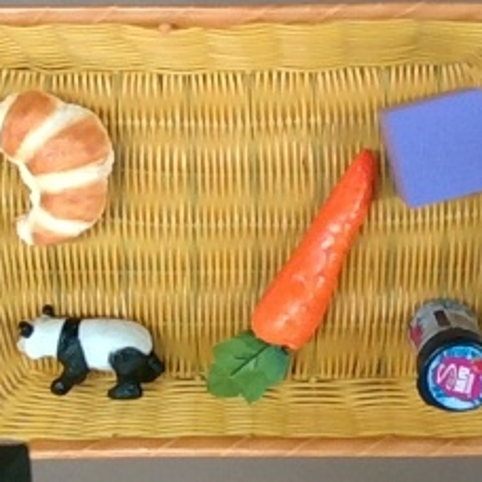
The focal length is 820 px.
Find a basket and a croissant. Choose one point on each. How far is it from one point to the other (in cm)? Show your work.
Basket: at (239, 113), depth ≈ 55.2 cm
Croissant: at (60, 151), depth ≈ 50.6 cm
Offset in the image plane ≈ 11.0 cm
Depth offset = 55.2 − 50.6 = 4.6 cm
Total distance = √(offset in the image plane² + depth offset²) = √(11.0² + 4.6²) = 11.9 cm
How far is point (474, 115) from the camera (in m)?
0.490
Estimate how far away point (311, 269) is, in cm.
53.1
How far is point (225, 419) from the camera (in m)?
0.540
